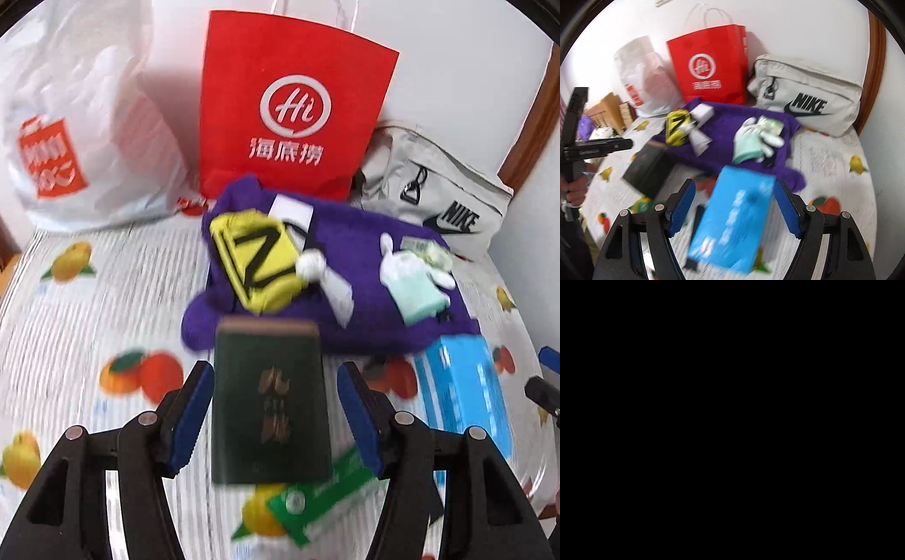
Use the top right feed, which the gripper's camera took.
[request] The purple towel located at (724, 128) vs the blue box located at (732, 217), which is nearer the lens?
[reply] blue box
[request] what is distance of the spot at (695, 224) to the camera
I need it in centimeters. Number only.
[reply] 20.6
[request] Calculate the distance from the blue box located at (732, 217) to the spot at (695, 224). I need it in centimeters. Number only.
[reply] 9.7
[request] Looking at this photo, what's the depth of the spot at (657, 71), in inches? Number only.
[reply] 14.1
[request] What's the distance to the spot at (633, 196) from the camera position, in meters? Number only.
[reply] 0.244
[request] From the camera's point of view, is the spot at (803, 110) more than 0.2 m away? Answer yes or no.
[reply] yes
